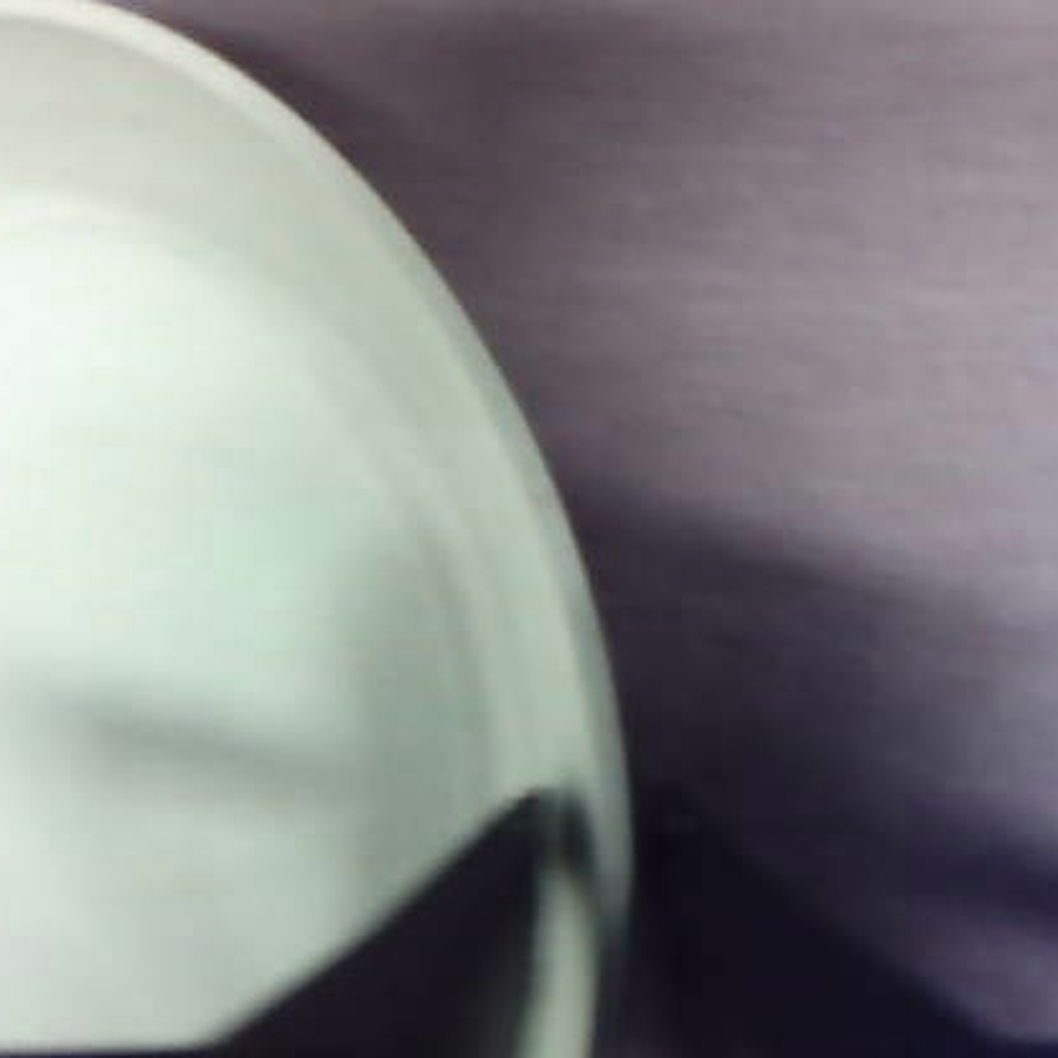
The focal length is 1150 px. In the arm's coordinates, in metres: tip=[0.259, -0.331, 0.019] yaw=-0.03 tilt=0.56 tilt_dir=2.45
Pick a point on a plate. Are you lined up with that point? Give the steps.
Plate: pixel (181, 604)
Spot straight below the gripper: (598, 824)
Offset right in the picture ≈ -0.054 m
Offset up in the picture ≈ 0.025 m
Picture right, in the arm's axes = (cos(yaw), sin(yaw)) = (cos(-0.03), sin(-0.03)) = (1.000, -0.030)
Picture up, in the arm's axes = (-sin(yaw), cos(yaw)) = (0.030, 1.000)
Move = offset right · picture right + offset up · picture up = -0.054 · (1.000, -0.030) + 0.025 · (0.030, 1.000) = (-0.053, 0.027) m
Goal = tip + move = (0.259, -0.331) + (-0.053, 0.027) = (0.206, -0.304) m
Distance to move = √((-0.053)² + 0.027²) = 0.059 m
Lined up (within 0.02 m)? 0.059 ≥ 0.02, so no
